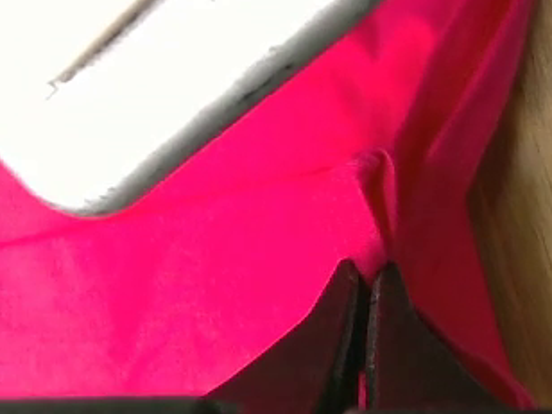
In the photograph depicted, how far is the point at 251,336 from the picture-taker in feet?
0.720

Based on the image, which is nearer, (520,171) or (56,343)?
(520,171)

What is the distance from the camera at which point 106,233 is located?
24.7cm

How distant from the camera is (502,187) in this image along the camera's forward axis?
0.187m

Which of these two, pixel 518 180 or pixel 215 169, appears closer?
pixel 518 180

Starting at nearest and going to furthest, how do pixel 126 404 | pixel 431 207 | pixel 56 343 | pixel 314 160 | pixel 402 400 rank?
1. pixel 126 404
2. pixel 402 400
3. pixel 431 207
4. pixel 314 160
5. pixel 56 343

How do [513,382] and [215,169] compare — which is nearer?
[513,382]

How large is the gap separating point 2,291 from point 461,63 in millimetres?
187

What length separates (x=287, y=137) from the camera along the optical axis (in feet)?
0.675

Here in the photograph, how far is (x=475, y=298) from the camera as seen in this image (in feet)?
0.613

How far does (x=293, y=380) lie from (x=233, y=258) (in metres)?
0.136

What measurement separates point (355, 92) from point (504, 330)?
78mm

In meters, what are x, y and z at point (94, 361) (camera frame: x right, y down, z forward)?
(-0.061, 0.053, 0.255)

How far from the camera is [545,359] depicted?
0.185 metres

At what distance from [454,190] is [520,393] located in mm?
59

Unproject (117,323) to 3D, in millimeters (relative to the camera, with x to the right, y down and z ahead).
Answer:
(-52, 39, 247)

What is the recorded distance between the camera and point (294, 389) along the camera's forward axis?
0.272 ft

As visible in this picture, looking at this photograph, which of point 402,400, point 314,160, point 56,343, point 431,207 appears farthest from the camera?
point 56,343

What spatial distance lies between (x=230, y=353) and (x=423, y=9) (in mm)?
119

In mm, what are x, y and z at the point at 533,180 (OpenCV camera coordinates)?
(69, -7, 182)

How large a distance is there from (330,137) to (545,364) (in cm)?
8.7

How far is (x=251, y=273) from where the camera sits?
0.219 meters

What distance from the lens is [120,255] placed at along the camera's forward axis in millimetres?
245
